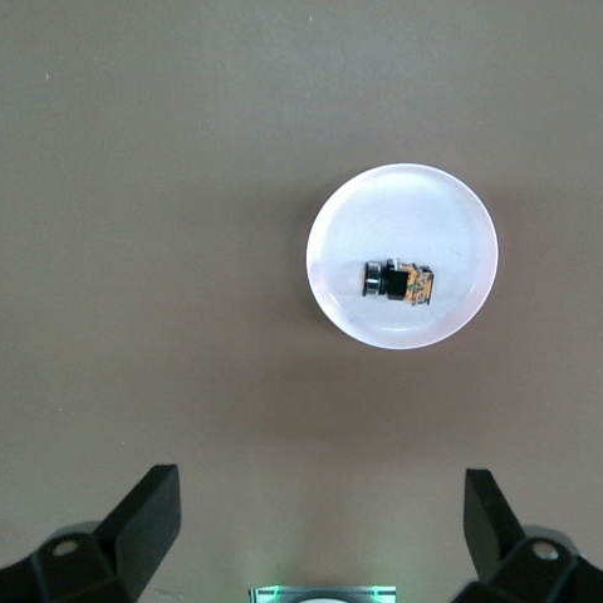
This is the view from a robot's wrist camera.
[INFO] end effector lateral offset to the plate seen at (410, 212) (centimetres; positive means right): +6.4
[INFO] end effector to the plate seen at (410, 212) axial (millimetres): 322
